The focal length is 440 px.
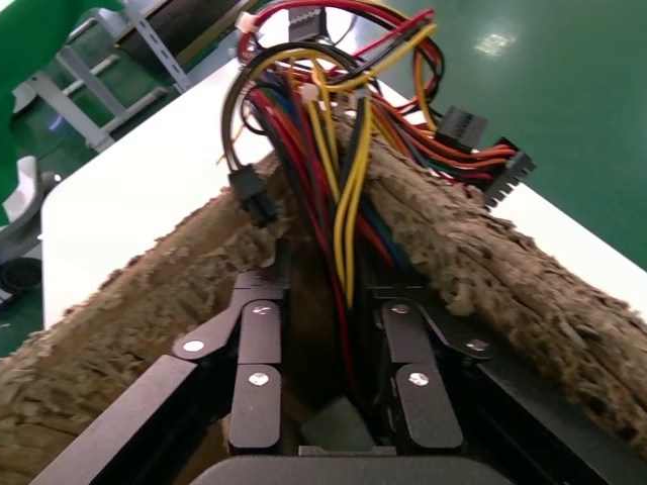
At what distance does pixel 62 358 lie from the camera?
5.95 inches

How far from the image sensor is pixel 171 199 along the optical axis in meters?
0.66

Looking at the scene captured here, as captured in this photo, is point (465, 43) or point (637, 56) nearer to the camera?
point (637, 56)

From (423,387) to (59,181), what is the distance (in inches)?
87.16

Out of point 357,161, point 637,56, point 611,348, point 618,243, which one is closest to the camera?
point 611,348

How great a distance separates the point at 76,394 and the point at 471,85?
5.473ft

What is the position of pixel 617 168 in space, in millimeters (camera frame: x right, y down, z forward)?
(758, -193, 1190)

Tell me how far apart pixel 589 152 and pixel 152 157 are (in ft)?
3.74

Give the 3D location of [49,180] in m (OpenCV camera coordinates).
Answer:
(-1.207, -0.274, 1.851)

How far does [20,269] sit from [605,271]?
6.633ft

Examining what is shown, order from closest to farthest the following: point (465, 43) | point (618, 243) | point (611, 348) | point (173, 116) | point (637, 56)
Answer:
point (611, 348), point (173, 116), point (618, 243), point (637, 56), point (465, 43)

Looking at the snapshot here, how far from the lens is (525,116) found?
141.0cm

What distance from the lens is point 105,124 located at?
2415 mm

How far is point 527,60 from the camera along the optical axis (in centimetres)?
154.5

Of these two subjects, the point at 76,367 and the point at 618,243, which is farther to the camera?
the point at 618,243

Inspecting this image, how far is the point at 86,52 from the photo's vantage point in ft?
10.78

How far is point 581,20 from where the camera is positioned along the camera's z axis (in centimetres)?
155.5

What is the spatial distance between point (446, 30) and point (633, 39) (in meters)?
0.65

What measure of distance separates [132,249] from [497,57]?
4.882ft

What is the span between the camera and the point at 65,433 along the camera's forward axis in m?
0.15

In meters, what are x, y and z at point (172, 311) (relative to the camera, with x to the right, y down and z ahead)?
(-0.057, 0.026, 0.161)

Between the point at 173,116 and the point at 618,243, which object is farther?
the point at 618,243

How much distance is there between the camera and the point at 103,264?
637 mm
